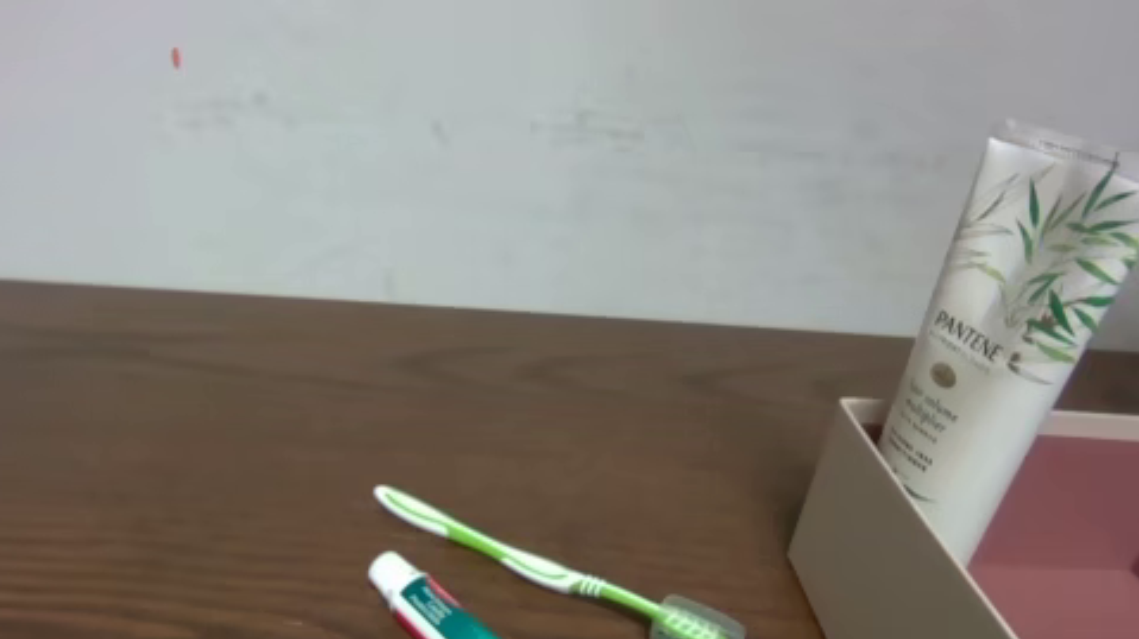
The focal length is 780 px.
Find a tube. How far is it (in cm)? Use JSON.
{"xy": [1071, 198], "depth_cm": 24.3}
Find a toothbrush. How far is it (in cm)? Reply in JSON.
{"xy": [697, 637], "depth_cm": 31.6}
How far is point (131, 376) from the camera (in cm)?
48.0
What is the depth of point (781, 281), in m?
0.61
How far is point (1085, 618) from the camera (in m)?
0.37
